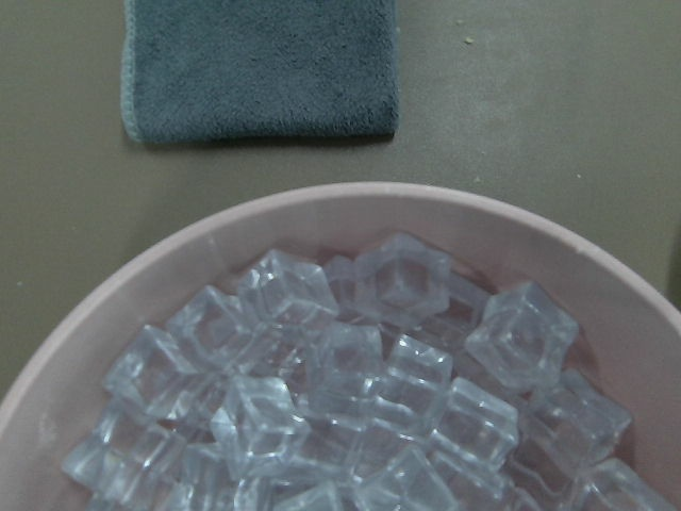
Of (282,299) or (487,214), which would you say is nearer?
(487,214)

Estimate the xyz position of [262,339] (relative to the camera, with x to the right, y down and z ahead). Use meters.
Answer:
(-0.025, 0.027, 0.156)

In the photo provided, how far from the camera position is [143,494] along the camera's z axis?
143mm

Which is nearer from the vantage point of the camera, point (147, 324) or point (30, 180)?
point (147, 324)

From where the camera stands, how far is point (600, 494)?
15.3cm

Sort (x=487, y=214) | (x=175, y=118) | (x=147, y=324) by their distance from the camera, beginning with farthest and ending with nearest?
(x=175, y=118) → (x=147, y=324) → (x=487, y=214)

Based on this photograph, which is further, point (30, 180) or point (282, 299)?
point (30, 180)

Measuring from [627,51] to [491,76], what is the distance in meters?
0.069

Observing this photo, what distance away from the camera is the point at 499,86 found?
0.773 feet

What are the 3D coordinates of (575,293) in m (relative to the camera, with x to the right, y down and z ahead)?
(0.066, 0.011, 0.139)

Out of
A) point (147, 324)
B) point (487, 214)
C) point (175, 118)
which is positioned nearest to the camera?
point (487, 214)

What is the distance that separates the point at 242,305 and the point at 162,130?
0.108 metres

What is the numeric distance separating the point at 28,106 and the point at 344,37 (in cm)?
15.2

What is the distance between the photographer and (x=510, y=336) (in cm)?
14.8

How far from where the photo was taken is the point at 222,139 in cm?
23.0

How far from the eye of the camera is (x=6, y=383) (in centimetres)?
21.5

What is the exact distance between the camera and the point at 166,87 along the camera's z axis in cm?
22.0

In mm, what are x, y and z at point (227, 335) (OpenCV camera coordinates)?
(-36, 26, 154)

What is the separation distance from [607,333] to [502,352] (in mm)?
30

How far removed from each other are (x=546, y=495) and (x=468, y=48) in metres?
0.195

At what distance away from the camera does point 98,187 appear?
0.742 ft

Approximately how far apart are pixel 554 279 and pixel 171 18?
0.659ft

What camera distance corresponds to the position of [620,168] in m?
0.231
